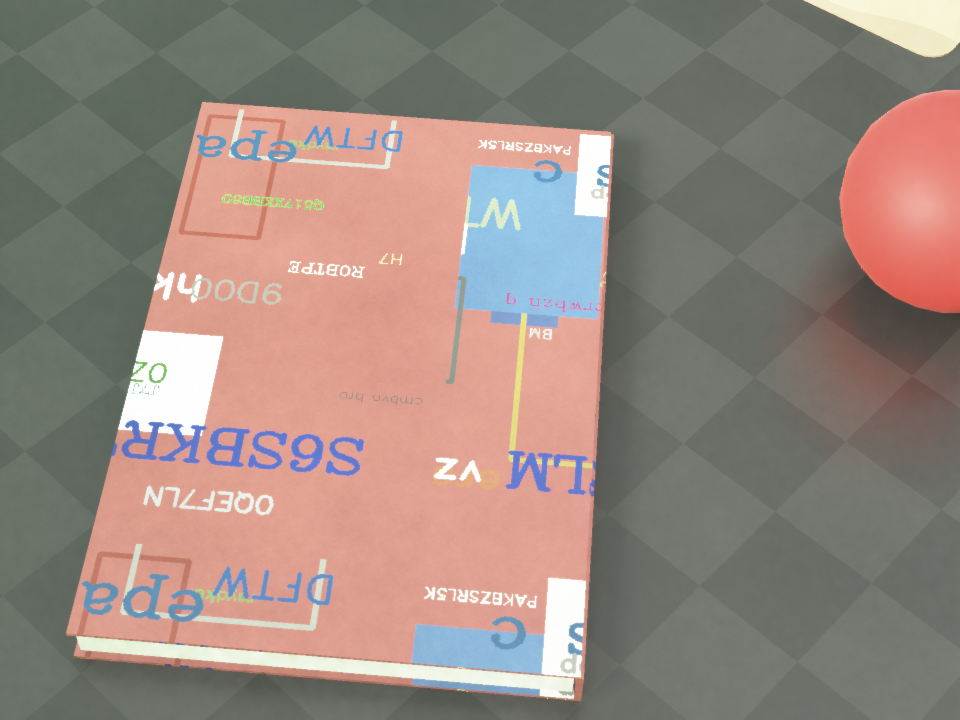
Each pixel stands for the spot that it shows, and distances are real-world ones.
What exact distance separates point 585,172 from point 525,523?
0.446 ft

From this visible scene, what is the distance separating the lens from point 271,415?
51.7cm

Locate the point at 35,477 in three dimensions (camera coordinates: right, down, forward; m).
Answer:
(-0.129, 0.034, 0.518)

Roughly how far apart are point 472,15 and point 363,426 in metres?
0.195

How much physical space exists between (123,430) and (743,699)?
19.0cm

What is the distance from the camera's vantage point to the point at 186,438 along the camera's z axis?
51.1cm

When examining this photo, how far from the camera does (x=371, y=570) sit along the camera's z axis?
0.486m

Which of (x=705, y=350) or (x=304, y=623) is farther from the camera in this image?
(x=705, y=350)

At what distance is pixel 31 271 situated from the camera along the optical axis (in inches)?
22.28

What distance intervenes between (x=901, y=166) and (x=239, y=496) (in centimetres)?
21.5

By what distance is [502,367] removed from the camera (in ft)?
1.735

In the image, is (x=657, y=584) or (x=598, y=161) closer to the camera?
(x=657, y=584)

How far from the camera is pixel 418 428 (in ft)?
1.689

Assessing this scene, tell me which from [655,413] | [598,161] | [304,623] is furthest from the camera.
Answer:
[598,161]

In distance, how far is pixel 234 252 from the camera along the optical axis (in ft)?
1.819

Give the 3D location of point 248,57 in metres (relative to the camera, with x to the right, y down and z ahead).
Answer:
(-0.082, -0.107, 0.627)

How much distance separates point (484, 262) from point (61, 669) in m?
0.177

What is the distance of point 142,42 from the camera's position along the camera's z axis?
63.1cm

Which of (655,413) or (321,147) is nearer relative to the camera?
(655,413)

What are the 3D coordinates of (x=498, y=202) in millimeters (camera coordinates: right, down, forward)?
(6, -50, 569)

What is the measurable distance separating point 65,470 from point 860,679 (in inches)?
9.20

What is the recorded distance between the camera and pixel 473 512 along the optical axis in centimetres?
49.8

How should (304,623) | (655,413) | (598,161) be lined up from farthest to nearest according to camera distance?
(598,161) → (655,413) → (304,623)
